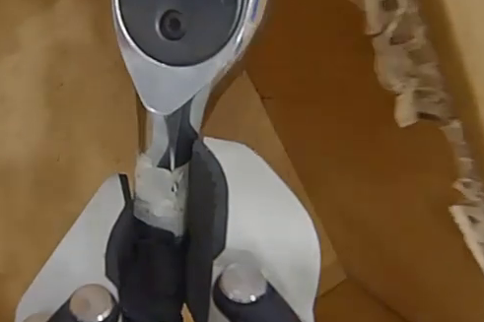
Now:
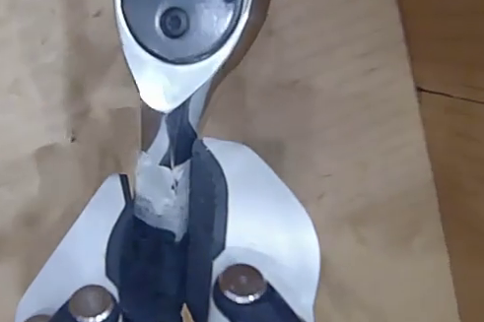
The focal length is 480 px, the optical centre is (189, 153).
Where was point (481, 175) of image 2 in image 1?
[295, 132]
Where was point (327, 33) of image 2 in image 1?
hidden
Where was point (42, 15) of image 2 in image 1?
[28, 82]
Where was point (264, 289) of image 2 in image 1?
on the gripper
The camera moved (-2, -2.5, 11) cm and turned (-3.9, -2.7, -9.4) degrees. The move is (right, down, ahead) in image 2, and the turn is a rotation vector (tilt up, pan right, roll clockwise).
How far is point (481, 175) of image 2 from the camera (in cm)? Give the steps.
In image 1: (295, 132)
Lens distortion: small
Without the rotation = (295, 132) rotated by (3.9, 2.7, 9.4) degrees = (324, 119)
Parallax in x = 324 − 481 = -157 px
Pixels from centre = 324 − 189 = 135 px
Depth = (focal length × move right − pixels from centre × move ahead) / parallax = (480 × (-2) − 135 × 11) / (-157) = (-960 − 1485) / (-157) = -2445 / (-157) = 15.6 cm
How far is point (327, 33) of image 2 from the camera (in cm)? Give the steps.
In image 1: hidden, so can't triangulate
Depth ≈ 16.6 cm
